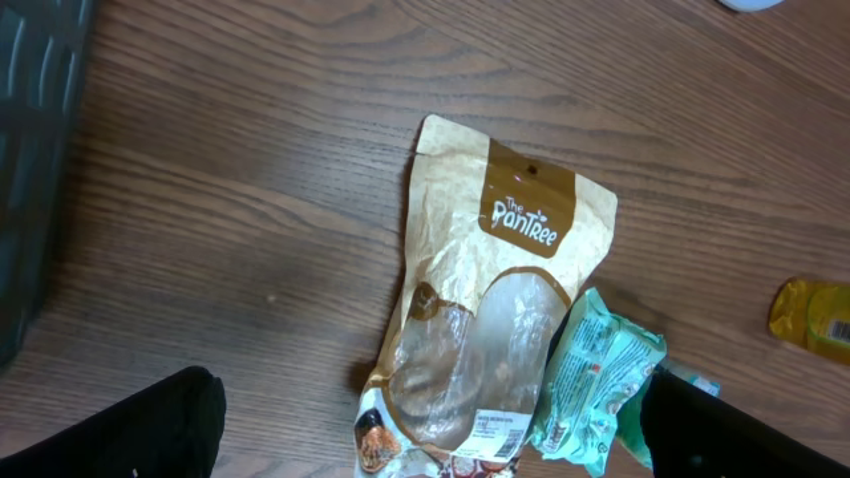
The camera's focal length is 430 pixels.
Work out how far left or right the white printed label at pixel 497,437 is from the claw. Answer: Just about 45 mm to the right.
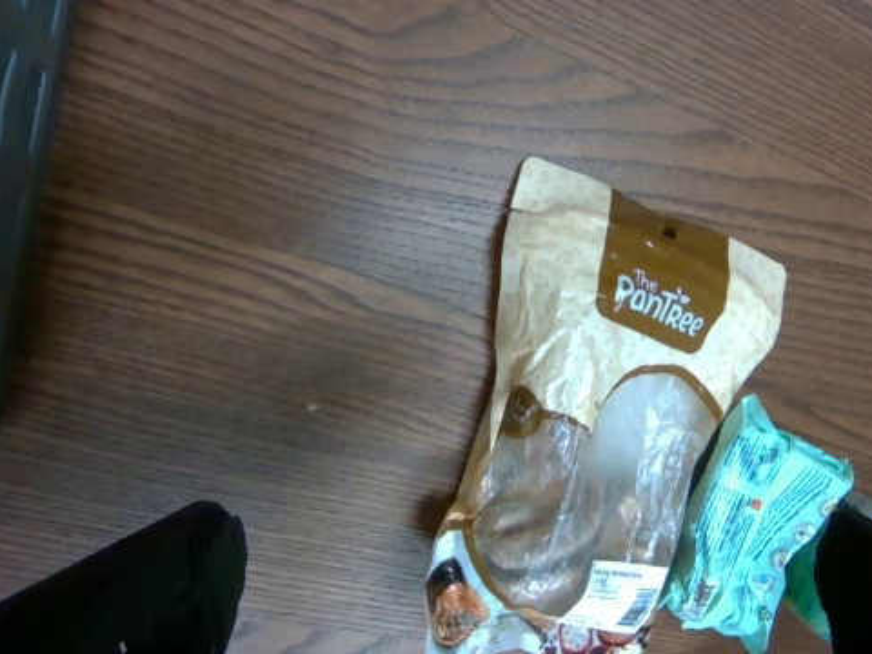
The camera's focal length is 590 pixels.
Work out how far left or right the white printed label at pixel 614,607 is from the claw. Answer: Just about 44 mm to the right.
